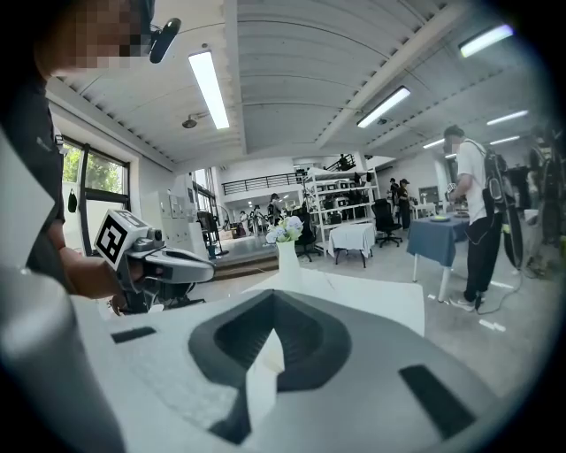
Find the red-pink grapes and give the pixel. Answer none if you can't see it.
none

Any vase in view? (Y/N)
Y

